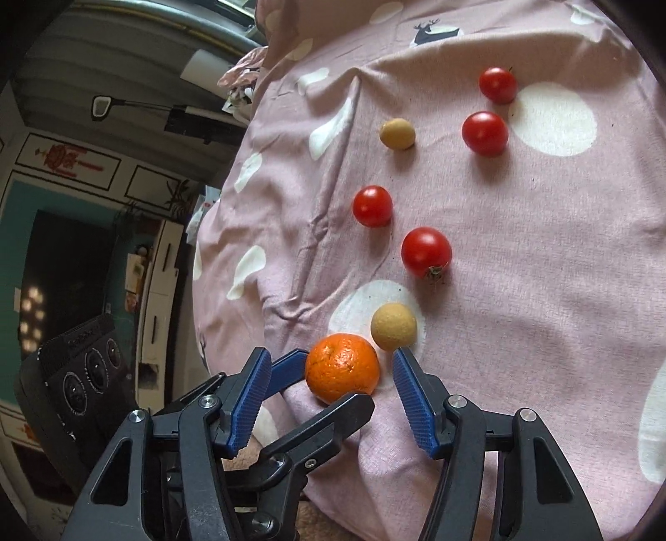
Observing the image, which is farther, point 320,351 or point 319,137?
point 319,137

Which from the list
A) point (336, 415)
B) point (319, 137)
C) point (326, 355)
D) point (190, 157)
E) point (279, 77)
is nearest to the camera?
point (336, 415)

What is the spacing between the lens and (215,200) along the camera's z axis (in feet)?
2.874

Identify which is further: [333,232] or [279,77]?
[279,77]

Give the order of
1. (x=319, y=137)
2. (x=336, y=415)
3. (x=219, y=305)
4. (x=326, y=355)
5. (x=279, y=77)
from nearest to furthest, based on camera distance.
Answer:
(x=336, y=415)
(x=326, y=355)
(x=319, y=137)
(x=219, y=305)
(x=279, y=77)

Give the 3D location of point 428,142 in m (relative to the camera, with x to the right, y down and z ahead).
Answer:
(0.070, -0.104, 0.157)

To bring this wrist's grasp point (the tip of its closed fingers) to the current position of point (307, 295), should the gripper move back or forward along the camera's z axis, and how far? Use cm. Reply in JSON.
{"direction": "forward", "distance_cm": 4.3}

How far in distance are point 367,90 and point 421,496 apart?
0.936 ft

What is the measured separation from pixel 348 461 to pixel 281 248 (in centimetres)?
19.4

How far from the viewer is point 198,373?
4.841 feet

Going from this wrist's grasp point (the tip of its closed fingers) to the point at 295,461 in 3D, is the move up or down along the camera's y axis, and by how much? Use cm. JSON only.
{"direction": "down", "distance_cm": 2.9}

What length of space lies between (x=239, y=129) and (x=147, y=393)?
2.058 metres

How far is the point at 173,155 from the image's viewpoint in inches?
61.14

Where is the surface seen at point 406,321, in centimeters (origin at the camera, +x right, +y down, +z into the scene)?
(3.7, 1.8, 12.5)

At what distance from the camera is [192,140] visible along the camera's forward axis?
1.439m

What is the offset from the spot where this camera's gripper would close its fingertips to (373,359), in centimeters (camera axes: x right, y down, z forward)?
(2.0, 0.2, 0.2)

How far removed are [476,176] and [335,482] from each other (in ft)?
0.725

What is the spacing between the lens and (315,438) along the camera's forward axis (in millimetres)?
89

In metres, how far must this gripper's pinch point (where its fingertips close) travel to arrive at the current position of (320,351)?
0.010

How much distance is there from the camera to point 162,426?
64mm

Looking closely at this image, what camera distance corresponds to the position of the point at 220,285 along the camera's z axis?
1.065ft

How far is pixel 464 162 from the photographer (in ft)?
0.445

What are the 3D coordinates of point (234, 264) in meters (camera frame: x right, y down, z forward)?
(-0.125, -0.027, 0.309)

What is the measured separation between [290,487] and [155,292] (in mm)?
2086

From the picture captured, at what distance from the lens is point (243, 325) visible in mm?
257

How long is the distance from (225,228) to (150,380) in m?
2.040
